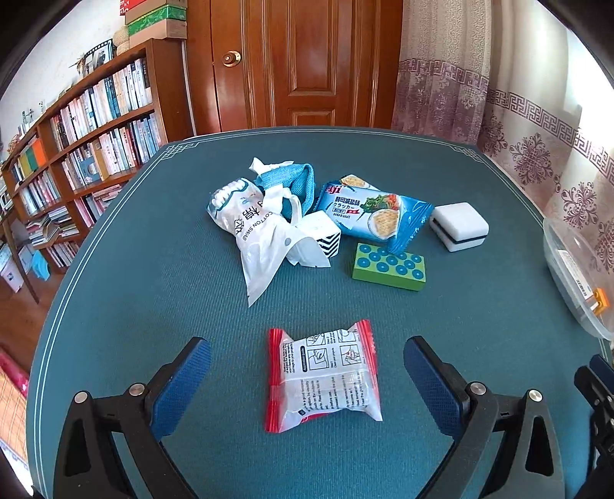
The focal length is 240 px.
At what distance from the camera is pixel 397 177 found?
301 mm

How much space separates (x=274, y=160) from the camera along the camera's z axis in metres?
0.329

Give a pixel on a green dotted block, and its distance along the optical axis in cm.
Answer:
(390, 267), 18.1 cm

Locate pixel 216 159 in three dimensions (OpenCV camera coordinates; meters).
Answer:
(-0.153, -0.184, 0.340)

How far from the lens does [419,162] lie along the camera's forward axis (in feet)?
1.121

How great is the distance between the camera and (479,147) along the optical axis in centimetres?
45.6

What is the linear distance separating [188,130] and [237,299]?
3.155ft

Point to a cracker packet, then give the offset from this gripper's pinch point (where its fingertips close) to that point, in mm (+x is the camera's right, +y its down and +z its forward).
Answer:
(374, 217), offset (56, -80, 63)

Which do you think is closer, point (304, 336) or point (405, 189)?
point (304, 336)

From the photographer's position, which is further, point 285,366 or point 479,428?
point 285,366

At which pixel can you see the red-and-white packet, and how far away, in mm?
(324, 378), 118 mm

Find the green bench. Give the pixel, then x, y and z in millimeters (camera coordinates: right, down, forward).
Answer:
(154,326), at (-128, 47, 161)

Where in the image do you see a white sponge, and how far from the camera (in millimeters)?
[459,227], 196 millimeters

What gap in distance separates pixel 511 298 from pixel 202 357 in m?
0.269

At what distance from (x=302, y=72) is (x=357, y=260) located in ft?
2.945

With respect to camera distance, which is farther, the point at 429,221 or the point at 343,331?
the point at 429,221

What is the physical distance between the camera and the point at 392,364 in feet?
0.483

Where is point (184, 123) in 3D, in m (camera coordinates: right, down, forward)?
(-0.504, -0.595, 0.725)

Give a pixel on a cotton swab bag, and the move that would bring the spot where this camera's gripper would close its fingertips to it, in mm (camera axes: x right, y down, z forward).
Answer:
(253, 230), offset (-40, -64, 39)

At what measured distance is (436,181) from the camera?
30.2 centimetres

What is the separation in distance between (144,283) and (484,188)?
0.501 meters

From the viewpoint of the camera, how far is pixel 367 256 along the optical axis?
18.8 centimetres

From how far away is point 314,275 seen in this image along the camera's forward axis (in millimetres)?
194
